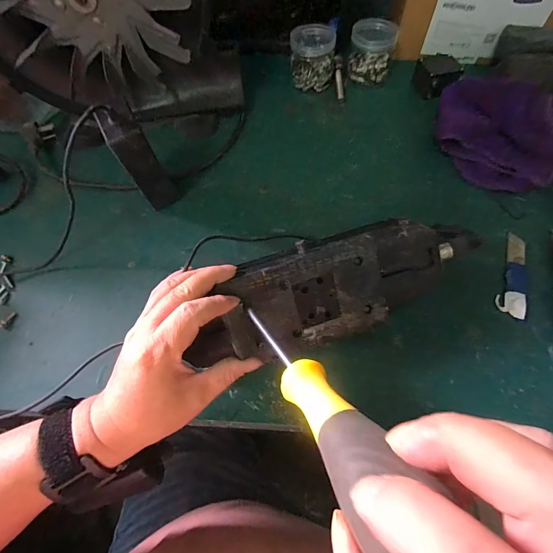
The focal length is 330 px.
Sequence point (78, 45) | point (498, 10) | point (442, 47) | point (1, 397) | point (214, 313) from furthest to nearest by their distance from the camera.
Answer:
1. point (442, 47)
2. point (498, 10)
3. point (78, 45)
4. point (1, 397)
5. point (214, 313)

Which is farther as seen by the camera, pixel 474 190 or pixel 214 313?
pixel 474 190

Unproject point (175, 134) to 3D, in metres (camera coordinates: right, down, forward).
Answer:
(-0.139, -0.196, 0.458)

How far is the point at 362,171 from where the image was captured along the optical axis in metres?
0.418

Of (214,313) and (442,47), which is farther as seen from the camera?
(442,47)

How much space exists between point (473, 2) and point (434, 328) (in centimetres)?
45.8

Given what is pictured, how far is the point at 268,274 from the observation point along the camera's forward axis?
264mm

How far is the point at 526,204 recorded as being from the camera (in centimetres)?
38.3

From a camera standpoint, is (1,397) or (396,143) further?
(396,143)

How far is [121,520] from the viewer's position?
1.572 feet

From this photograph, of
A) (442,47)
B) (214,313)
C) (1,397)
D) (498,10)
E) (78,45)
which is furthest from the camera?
(442,47)

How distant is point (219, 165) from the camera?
0.430 metres

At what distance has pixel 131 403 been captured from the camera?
0.715 ft

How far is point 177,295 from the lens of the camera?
0.236 meters

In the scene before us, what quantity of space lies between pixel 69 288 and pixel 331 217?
30.2 cm

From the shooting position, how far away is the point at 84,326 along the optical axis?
0.335 m

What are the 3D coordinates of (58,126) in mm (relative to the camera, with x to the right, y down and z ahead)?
(-304, -210, 466)

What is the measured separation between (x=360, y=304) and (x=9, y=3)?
0.469 metres

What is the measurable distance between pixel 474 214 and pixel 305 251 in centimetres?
24.3

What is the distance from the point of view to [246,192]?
41.1cm

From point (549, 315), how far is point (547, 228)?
0.106 m

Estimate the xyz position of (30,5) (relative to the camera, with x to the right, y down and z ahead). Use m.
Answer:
(-0.257, -0.283, 0.349)

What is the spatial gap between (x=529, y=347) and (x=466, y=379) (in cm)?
7.5
